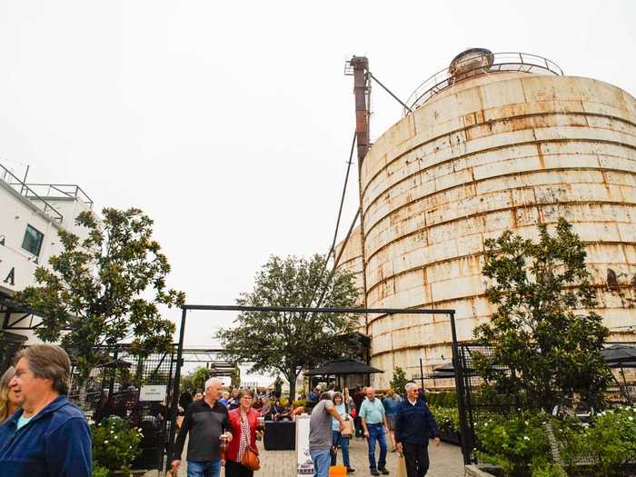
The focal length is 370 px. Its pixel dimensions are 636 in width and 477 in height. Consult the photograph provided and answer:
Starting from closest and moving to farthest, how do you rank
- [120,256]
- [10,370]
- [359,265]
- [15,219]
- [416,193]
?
[10,370] < [120,256] < [15,219] < [416,193] < [359,265]

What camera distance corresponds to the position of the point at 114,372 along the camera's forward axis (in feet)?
25.4

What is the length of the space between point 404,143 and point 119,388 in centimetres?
1917

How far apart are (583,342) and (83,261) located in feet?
32.9

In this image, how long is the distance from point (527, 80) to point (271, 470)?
21147 mm

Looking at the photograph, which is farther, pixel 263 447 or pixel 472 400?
pixel 263 447

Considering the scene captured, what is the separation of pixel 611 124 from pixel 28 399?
24.3 meters

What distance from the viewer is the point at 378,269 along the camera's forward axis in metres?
22.9

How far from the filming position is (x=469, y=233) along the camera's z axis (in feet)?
60.0

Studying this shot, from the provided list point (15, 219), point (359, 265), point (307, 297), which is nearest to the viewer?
point (15, 219)

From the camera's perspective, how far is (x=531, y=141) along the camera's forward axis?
18.2 metres

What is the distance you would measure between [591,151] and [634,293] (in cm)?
682

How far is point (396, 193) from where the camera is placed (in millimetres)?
22219

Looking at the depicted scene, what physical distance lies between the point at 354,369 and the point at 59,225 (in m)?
16.6

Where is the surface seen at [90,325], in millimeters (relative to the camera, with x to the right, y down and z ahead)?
(-4578, 1754, 7480)

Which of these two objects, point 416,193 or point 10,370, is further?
point 416,193

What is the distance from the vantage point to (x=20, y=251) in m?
15.9

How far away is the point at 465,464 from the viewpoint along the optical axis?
23.7ft

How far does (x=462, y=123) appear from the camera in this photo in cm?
2011

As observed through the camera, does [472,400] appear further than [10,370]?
Yes

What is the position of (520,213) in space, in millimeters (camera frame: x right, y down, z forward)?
(9436, -1145, 17359)

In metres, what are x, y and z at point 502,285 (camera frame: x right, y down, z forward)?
(3.69, 0.94, 7.41)

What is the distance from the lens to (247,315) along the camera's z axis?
23766 mm
